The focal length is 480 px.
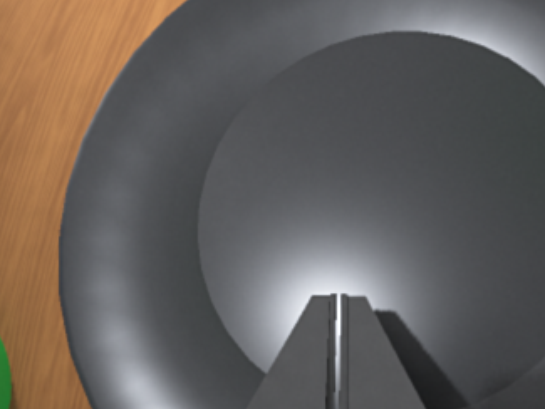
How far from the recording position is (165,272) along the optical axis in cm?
14.9

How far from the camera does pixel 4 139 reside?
211 mm

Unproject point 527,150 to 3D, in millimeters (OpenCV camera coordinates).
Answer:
(76, -15, 128)

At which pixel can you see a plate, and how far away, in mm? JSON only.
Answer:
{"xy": [425, 193], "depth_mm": 135}

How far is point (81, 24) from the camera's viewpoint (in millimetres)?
221

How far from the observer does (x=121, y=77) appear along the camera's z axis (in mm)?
169

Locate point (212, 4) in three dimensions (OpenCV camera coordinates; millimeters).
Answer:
(-25, -75, 171)

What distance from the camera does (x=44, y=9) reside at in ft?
0.786

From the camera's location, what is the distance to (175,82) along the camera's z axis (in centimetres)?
16.8

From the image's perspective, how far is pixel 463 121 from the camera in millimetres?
138

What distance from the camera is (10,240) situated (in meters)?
0.188

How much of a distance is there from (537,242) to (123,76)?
151mm

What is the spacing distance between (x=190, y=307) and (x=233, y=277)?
1.7 centimetres
